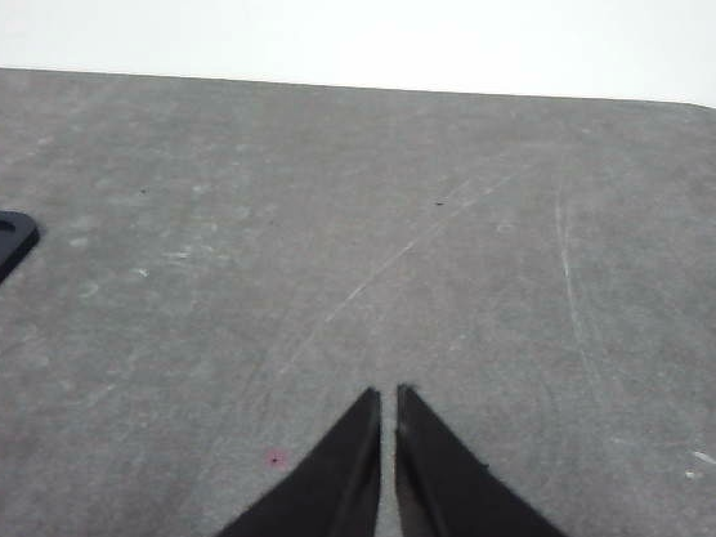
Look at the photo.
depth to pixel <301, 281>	0.364 metres
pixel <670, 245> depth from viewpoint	0.420 metres
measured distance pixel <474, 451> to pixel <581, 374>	0.083 metres
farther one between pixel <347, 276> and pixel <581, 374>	pixel <347, 276>
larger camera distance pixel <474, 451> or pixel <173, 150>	pixel <173, 150>
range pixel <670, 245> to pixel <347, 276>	0.243 metres
